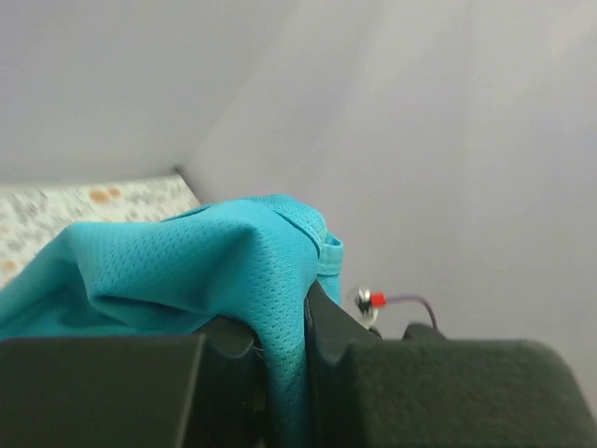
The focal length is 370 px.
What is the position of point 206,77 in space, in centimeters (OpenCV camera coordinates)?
(-18.1, -32.1, 77.9)

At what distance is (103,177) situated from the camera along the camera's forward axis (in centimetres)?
79.0

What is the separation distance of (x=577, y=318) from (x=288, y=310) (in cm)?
73.6

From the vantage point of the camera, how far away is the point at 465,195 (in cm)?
66.1

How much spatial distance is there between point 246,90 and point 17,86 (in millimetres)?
445

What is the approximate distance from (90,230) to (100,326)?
0.030m

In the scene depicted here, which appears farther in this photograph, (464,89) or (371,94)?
(371,94)

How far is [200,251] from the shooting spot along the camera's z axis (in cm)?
8.9

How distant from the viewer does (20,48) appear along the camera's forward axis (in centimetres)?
48.7

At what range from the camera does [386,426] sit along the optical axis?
32mm

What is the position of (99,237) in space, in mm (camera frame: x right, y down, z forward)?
(-50, 3, 94)

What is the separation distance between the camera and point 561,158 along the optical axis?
578mm

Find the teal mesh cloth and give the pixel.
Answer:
(187, 271)

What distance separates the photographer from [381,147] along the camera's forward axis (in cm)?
71.9

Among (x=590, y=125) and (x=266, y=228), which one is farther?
(x=590, y=125)

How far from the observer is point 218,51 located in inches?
29.05

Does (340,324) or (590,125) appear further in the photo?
(590,125)

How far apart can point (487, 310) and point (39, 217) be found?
32.88 inches
